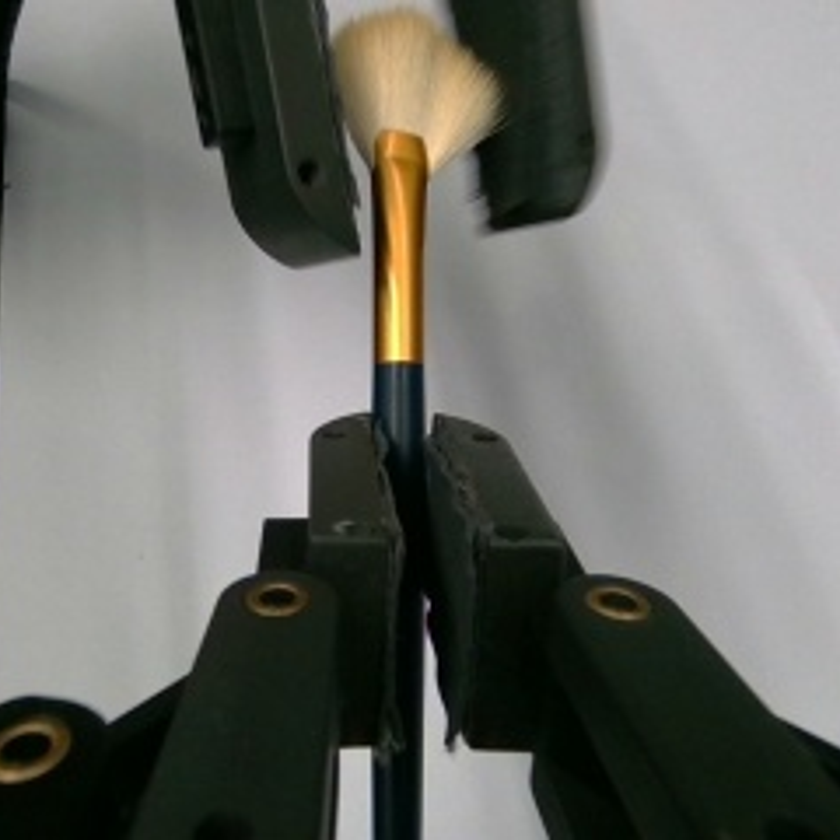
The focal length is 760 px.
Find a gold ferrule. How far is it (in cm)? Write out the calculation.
Location: (400, 159)
Edge pixels: (399, 134), (399, 362)
Apparent size = 362 - 134 = 228 px
Physical size ≈ 2.8 cm
Depth = focal length × physical size / apparent size = 760 × 2.8 / 228 = 9.3 cm
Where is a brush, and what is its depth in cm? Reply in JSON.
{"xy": [421, 92], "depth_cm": 9.5}
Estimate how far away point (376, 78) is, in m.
0.09
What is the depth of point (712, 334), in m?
0.26
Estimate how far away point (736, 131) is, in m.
0.31
